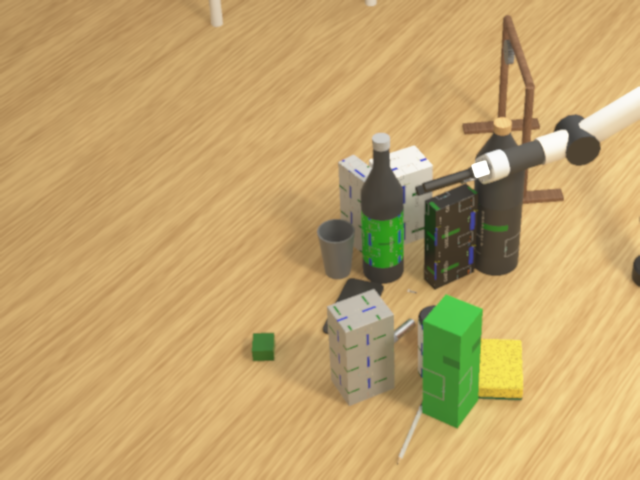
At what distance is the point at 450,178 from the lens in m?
2.009

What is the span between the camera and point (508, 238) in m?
2.233

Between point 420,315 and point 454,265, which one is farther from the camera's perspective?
point 454,265

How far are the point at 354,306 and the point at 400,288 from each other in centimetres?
29.5

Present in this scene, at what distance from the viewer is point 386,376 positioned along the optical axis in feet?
6.755

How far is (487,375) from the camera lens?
205.9cm

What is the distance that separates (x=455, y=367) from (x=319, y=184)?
701mm

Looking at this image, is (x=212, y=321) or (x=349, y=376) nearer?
(x=349, y=376)

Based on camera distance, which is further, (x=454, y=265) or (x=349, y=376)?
(x=454, y=265)

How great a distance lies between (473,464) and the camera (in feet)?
6.420

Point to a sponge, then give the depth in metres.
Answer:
(501, 370), 2.066 metres

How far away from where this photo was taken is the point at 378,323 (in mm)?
1973

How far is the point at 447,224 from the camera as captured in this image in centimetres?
218.1

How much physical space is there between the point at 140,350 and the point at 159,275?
7.70 inches

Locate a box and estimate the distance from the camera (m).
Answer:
[361, 347], 1.988 m

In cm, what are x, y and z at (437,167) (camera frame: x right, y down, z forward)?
(23.9, -14.8, 254.5)

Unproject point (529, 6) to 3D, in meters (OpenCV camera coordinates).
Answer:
(0.506, -0.564, 3.015)

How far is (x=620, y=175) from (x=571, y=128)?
471 mm

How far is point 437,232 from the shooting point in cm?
217.9
